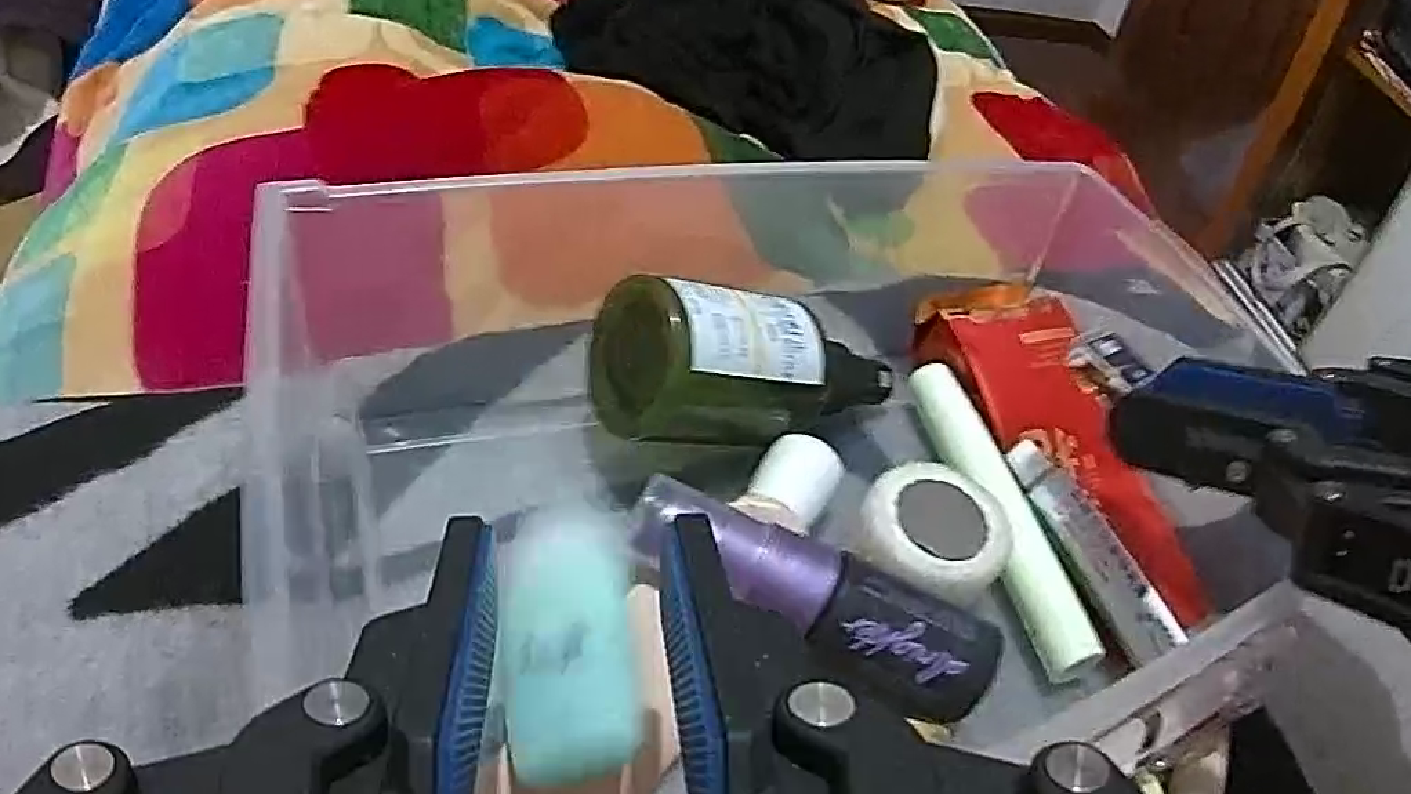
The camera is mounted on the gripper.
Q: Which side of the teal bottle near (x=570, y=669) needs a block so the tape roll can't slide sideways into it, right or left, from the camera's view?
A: right
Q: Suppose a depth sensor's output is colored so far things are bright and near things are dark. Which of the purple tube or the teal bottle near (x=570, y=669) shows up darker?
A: the teal bottle
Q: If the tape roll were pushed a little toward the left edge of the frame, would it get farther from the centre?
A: no
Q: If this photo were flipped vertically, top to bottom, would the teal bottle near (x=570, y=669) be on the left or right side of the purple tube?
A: left
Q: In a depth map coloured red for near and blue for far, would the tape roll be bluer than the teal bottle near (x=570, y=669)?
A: yes
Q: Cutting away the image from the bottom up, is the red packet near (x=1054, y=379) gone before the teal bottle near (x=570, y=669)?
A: no
